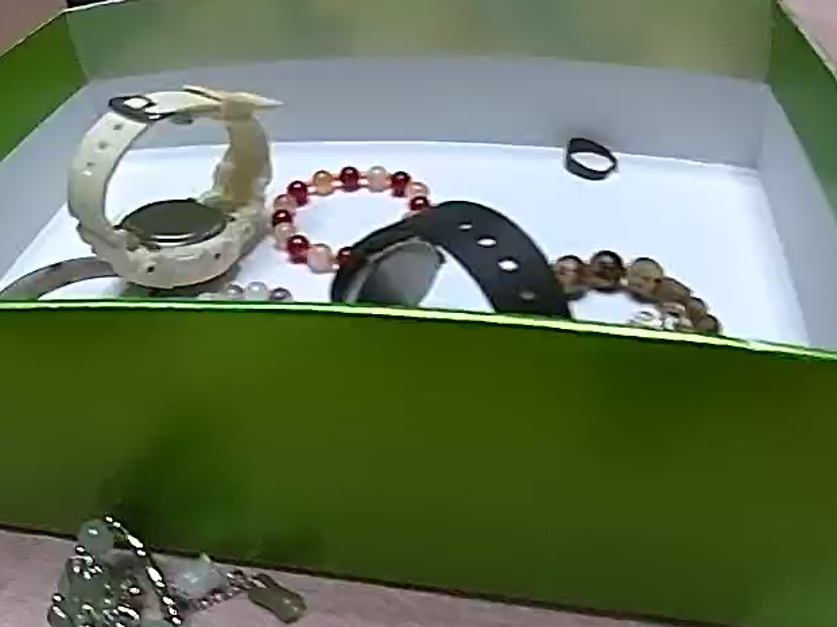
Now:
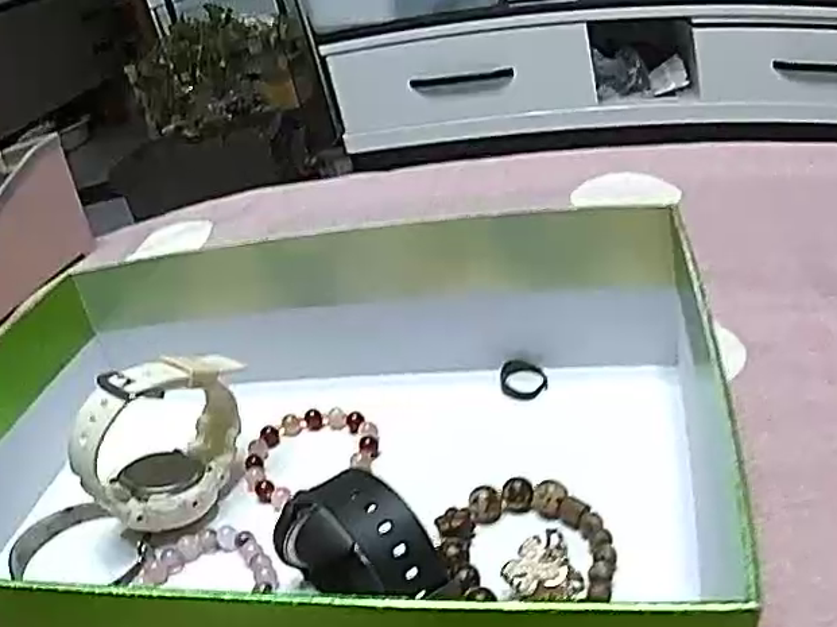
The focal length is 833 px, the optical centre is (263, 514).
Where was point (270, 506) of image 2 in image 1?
[305, 264]
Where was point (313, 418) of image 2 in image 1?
[349, 177]
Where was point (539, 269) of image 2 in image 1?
[621, 40]
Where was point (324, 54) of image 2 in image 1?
out of view
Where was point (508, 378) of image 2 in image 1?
[574, 155]
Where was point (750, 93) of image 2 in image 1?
out of view
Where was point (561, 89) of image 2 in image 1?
out of view
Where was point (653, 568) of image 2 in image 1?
hidden
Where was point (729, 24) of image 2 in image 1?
out of view
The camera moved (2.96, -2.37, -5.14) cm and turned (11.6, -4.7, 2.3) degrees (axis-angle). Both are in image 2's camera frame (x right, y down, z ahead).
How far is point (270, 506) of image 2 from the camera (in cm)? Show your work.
Match in image 1: (305, 264)
Lens distortion: too large to triangulate
Estimated depth ≈ 31.8 cm
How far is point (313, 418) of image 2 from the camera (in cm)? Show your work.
Match in image 1: (349, 177)
Lens distortion: too large to triangulate
Estimated depth ≈ 34.4 cm
